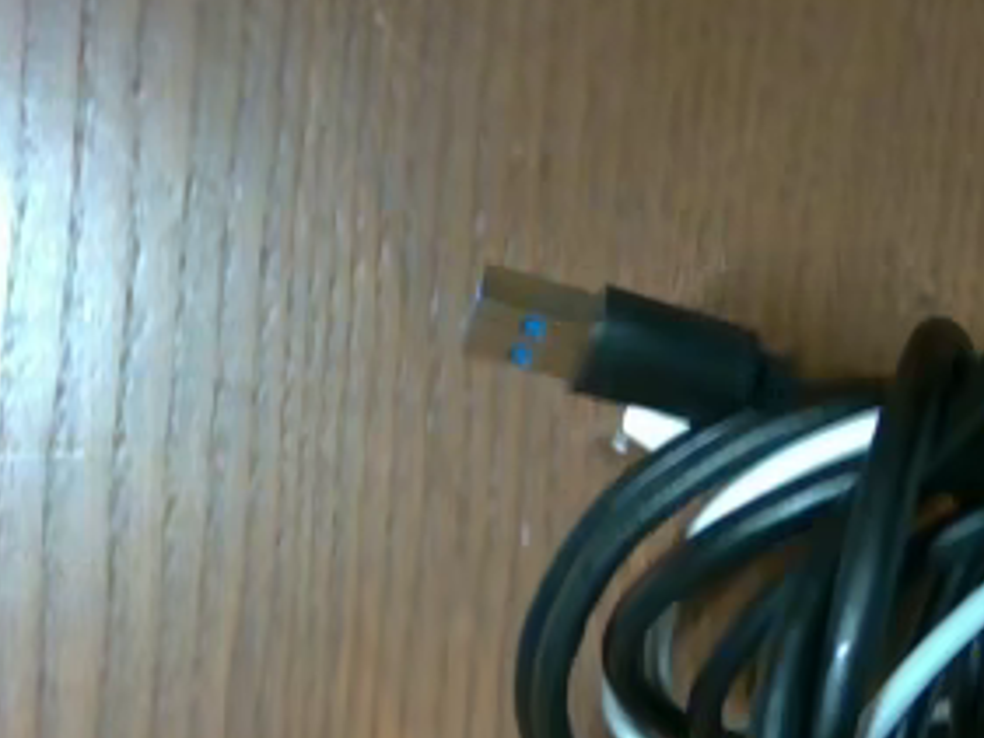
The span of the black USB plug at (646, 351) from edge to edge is 1.4 centimetres.
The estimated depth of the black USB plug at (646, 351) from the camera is 15.4 centimetres.
